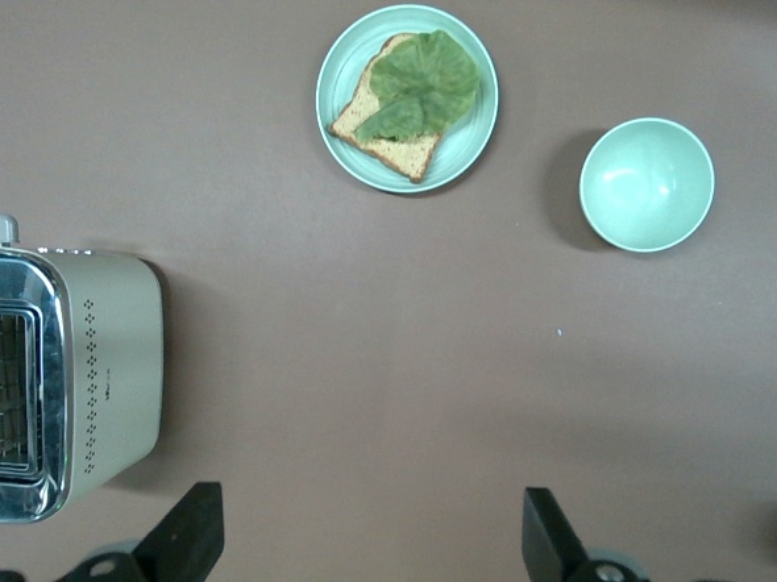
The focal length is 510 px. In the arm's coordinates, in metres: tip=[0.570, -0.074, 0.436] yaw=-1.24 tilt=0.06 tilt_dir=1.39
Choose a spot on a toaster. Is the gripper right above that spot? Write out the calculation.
Toaster: pixel (65, 382)
Spot straight below the gripper: (418, 353)
Error right in the image ≈ -0.306 m
Error up in the image ≈ -0.003 m
Image right, in the arm's axes = (cos(yaw), sin(yaw)) = (cos(-1.24), sin(-1.24)) = (0.325, -0.946)
Image up, in the arm's axes = (-sin(yaw), cos(yaw)) = (0.946, 0.325)
Move = error right × image right + error up × image up = -0.306 × (0.325, -0.946) + (-0.003) × (0.946, 0.325) = (-0.102, 0.289) m
Goal = tip + move = (0.570, -0.074) + (-0.102, 0.289) = (0.468, 0.215) m
Length of the move = √((-0.102)² + 0.289²) = 0.306 m
Lined up (within 0.02 m)? 0.306 ≥ 0.02, so no
